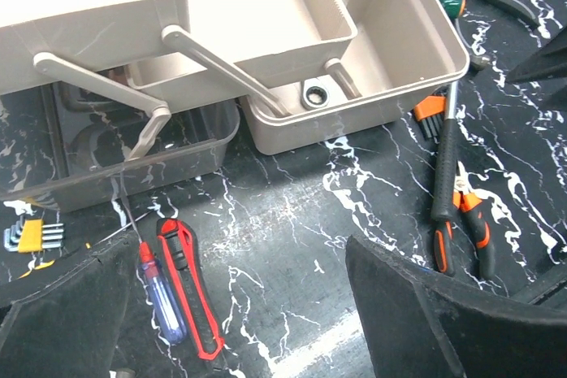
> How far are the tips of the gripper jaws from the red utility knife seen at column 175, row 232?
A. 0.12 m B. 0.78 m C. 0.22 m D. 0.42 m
C
